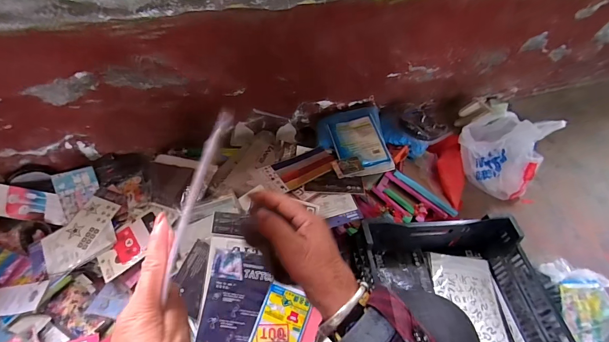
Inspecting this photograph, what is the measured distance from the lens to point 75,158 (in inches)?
35.60

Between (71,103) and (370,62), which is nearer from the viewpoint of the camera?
(71,103)

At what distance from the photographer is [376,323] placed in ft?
0.918

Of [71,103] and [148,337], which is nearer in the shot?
[148,337]

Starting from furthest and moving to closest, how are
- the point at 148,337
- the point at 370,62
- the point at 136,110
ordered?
the point at 370,62
the point at 136,110
the point at 148,337

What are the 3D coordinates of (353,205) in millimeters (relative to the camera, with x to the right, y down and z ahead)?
(128, 91, 839)

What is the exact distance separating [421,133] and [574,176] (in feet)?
2.402

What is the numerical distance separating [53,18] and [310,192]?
67.8 cm

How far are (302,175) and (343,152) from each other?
16.2 centimetres

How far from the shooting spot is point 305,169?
0.933 m

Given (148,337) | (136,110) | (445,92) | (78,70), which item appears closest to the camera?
(148,337)

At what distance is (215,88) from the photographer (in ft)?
2.946

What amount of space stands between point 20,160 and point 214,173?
51.7 cm

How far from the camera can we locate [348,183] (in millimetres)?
891

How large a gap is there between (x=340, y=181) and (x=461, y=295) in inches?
16.88

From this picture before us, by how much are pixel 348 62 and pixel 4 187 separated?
100.2cm

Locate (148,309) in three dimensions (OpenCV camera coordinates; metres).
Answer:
(-0.119, 0.105, 0.245)

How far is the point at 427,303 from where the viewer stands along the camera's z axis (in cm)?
39.0

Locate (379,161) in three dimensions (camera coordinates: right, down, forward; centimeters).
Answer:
(22.0, -2.7, 94.4)

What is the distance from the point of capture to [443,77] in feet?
4.103

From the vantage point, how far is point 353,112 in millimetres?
1138

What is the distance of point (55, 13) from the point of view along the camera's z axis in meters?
0.629

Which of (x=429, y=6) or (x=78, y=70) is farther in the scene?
(x=429, y=6)
